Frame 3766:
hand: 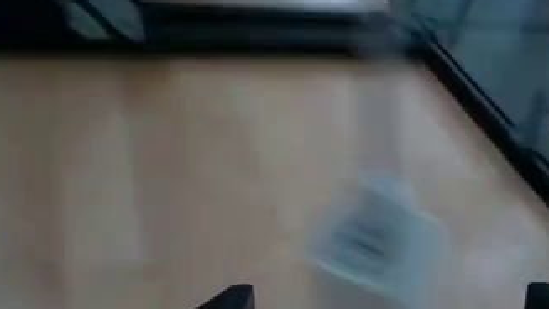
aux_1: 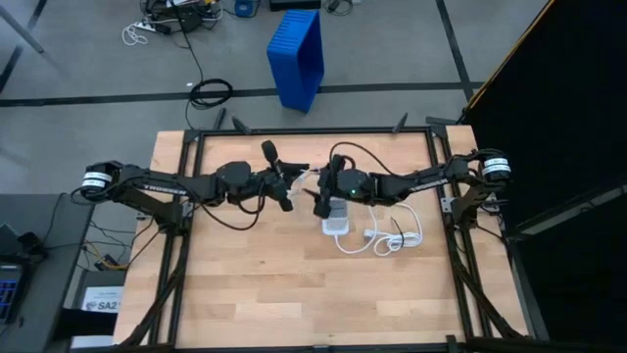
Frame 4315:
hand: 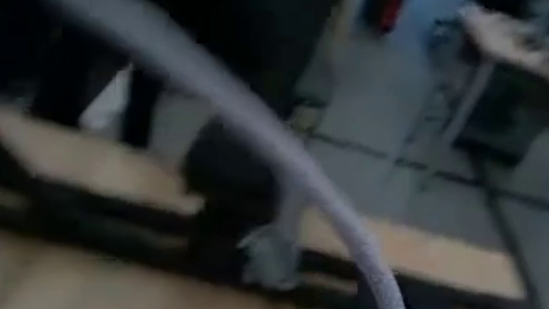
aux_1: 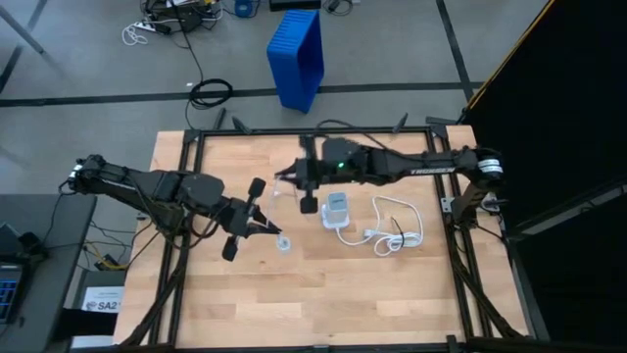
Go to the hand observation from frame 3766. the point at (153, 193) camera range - 14 inches
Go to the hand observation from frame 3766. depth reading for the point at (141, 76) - 17 inches
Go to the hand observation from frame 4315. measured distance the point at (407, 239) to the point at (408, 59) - 138 inches
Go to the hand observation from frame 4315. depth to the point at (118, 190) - 24 inches
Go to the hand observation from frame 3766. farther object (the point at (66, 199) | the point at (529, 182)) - the point at (529, 182)
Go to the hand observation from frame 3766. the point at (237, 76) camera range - 18 inches
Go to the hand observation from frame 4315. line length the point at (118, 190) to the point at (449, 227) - 80 inches
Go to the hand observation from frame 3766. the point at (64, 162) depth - 14 inches
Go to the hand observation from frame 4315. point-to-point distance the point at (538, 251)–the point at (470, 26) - 43 inches
